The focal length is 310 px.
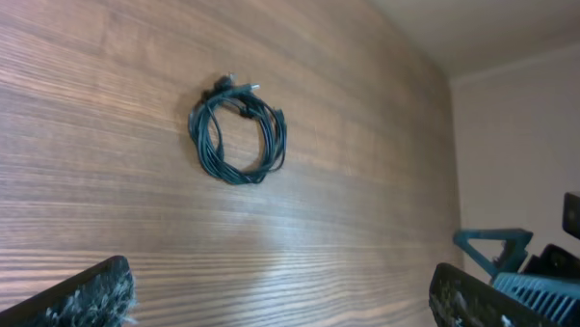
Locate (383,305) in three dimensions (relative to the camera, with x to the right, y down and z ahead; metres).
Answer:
(0.171, 0.257, 0.567)

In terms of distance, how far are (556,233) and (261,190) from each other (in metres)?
0.81

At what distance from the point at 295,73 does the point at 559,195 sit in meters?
0.77

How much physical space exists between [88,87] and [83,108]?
2.0cm

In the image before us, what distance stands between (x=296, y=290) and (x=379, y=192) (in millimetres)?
273

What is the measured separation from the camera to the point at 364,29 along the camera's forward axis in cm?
64.6

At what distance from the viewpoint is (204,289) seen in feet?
1.07

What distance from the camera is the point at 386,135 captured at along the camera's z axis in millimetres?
657

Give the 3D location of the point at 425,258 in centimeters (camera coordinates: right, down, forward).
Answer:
(30.8, 21.7, 71.2)

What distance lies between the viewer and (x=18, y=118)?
0.24m

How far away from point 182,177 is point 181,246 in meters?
0.07

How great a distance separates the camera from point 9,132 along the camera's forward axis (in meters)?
0.23

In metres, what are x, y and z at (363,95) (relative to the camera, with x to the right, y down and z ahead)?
(0.143, -0.131, 0.610)

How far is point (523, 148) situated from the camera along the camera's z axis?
0.85 meters

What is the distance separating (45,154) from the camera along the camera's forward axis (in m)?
0.24

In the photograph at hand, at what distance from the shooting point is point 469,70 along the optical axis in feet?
3.12

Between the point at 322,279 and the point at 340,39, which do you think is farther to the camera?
the point at 340,39

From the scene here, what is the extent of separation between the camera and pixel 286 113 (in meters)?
0.45

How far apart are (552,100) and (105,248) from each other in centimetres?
105.2

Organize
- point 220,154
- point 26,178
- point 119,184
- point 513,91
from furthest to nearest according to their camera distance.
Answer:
point 513,91 → point 220,154 → point 119,184 → point 26,178

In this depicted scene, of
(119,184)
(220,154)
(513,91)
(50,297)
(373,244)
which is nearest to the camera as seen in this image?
(50,297)

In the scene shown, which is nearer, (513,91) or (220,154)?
(220,154)

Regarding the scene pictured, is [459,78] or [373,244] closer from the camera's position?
[373,244]
